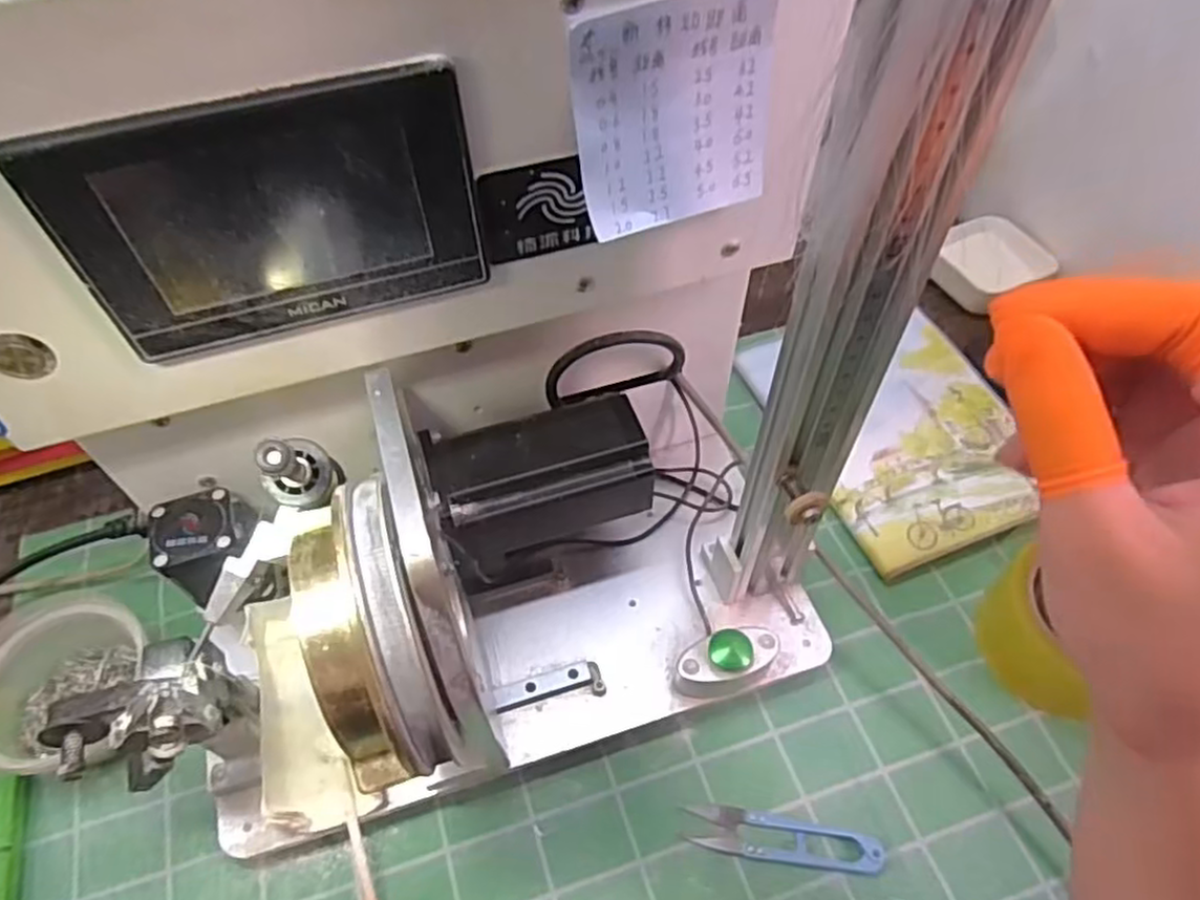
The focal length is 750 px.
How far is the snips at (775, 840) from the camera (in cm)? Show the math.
Opposite edges: (687, 814), (883, 847)
Physical span ~ 10.5 cm
Span in the image = sqrt((883 - 687)**2 + (847 - 814)**2) = 199 px
Distance = focal length * physical span / span in the image = 750 * 10.5 / 199 = 39.6 cm
